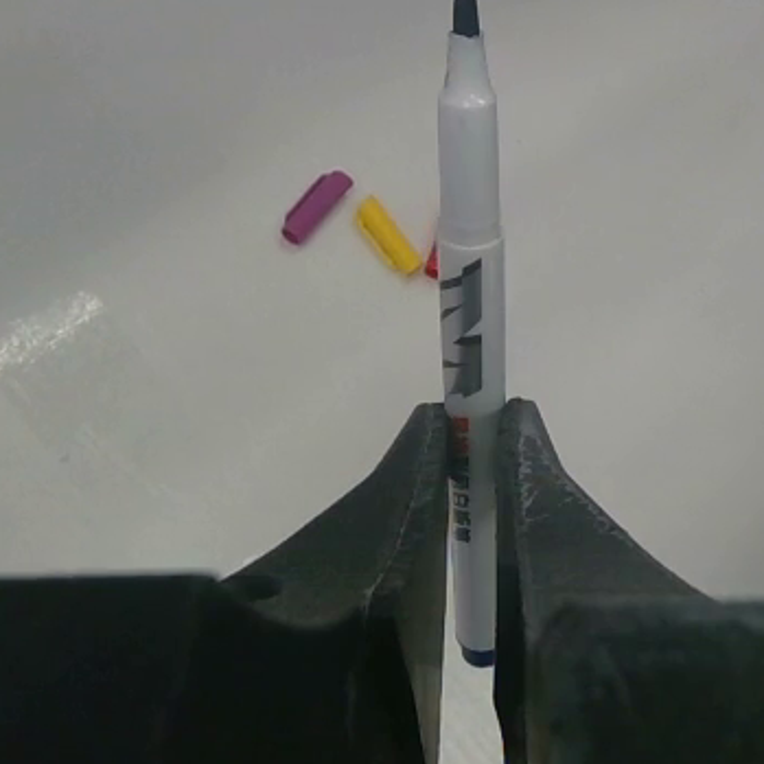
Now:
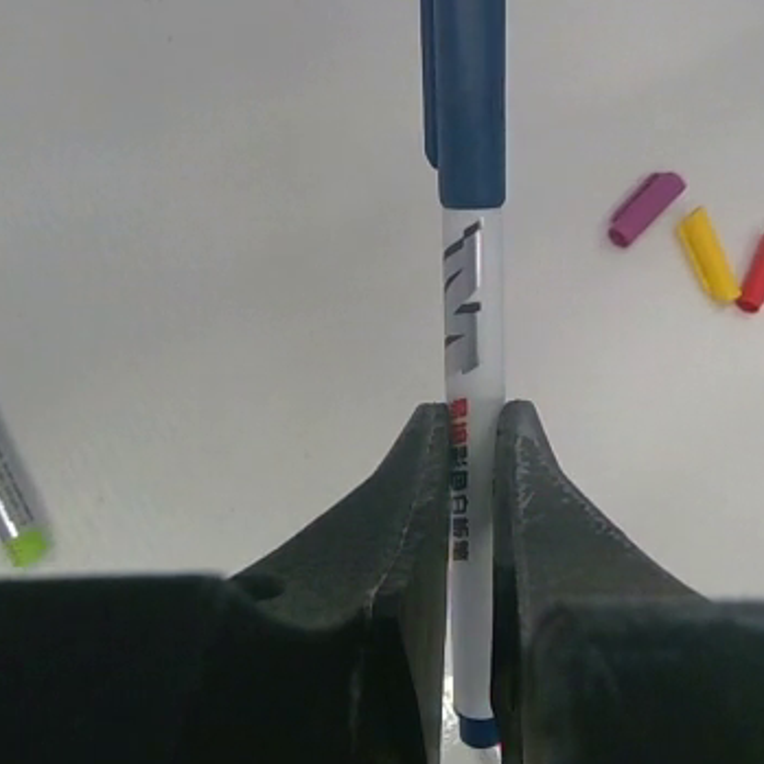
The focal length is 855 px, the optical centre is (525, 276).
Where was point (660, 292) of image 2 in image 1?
[344, 276]
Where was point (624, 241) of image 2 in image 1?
[297, 239]
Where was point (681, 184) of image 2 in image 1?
[348, 181]
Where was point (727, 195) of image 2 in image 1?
[405, 183]
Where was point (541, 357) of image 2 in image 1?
[227, 351]
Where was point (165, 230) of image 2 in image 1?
out of view
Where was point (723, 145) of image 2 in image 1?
[395, 141]
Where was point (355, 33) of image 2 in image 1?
[4, 108]
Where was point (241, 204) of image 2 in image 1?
out of view
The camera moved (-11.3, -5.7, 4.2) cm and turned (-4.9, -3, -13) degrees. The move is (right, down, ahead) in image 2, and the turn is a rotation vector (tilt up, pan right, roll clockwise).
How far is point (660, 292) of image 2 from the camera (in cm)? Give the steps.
In image 1: (344, 276)
Lens distortion: small
With the camera's turn undone = (344, 276) rotated by (4.9, 3, 13) degrees = (402, 168)
Parallax in x = 402 - 660 = -258 px
Pixels from centre = 402 - 525 = -123 px
Depth = (focal length * move right - pixels from centre * move ahead) / parallax = (855 * (-11.3) - (-123) * 4.2) / (-258) = (-9661.5 - (-516.6)) / (-258) = -9144.9 / (-258) = 35.4 cm
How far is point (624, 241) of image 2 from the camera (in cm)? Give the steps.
In image 1: (297, 239)
Lens distortion: small
With the camera's turn undone = (297, 239) rotated by (4.9, 3, 13) degrees = (364, 121)
Parallax in x = 364 - 624 = -260 px
Pixels from centre = 364 - 525 = -161 px
Depth = (focal length * move right - pixels from centre * move ahead) / parallax = (855 * (-11.3) - (-161) * 4.2) / (-260) = (-9661.5 - (-676.2)) / (-260) = -8985.3 / (-260) = 34.6 cm
